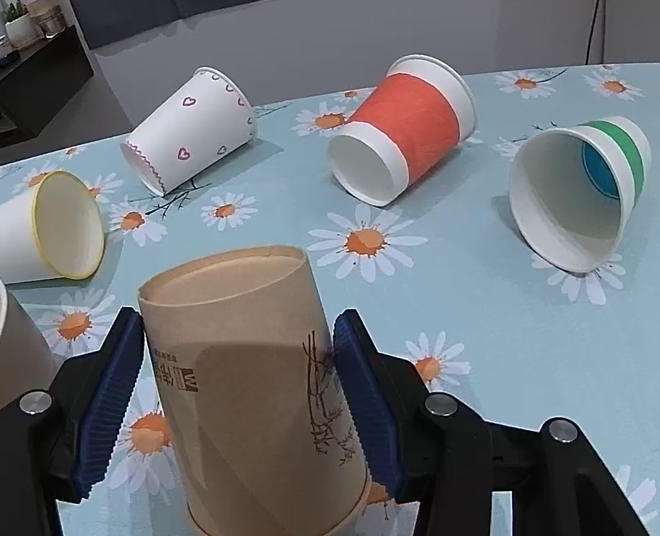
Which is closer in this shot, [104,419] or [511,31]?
[104,419]

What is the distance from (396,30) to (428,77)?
67.9 cm

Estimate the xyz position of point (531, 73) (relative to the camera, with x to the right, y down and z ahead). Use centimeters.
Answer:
(22.1, -18.9, 39.3)

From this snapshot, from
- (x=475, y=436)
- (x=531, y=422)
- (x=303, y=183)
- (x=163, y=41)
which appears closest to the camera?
(x=475, y=436)

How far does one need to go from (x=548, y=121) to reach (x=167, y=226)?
1.043ft

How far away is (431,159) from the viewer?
0.874ft

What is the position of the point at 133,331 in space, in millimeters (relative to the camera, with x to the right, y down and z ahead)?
(-51, 18, 107)

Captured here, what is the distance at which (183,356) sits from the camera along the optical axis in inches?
4.07

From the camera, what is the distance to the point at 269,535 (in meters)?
0.11

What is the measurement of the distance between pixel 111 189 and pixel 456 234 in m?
0.28

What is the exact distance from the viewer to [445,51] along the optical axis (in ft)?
2.84

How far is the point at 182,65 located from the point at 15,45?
0.40 meters

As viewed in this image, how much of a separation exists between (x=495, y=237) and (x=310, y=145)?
16.9cm

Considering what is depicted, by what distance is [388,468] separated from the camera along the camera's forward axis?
78mm

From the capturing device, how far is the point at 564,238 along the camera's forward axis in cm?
23.5

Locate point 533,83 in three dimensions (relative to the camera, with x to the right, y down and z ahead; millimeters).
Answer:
(210, -169, 376)

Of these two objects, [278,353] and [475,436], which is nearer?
[475,436]

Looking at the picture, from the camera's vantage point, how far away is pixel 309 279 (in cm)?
11.8

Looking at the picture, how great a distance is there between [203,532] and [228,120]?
0.28 meters

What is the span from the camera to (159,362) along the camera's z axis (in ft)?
0.36

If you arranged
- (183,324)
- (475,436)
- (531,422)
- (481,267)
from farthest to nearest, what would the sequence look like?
(481,267)
(531,422)
(183,324)
(475,436)

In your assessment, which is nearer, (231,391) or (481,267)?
(231,391)

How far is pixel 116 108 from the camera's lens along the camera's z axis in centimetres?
91.6
